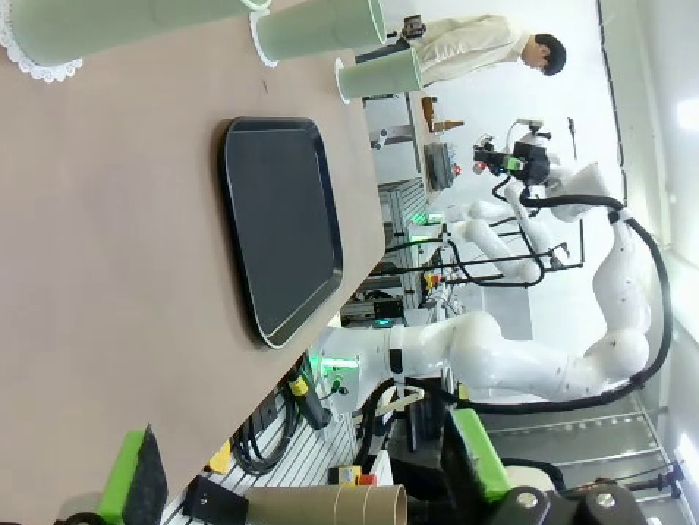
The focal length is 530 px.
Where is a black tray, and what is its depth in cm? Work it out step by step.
Pixel: (273, 160)
Edges: (265, 119), (300, 324)
Size in the image = √((300 - 265)² + (324 - 119)²) = 208 px
Actual size ≈ 27.7 cm
Depth = focal length × actual size / size in the image = 530 × 27.7 / 208 = 70.6 cm
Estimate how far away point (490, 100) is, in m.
3.315
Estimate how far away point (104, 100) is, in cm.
38.2
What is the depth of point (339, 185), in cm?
105.2
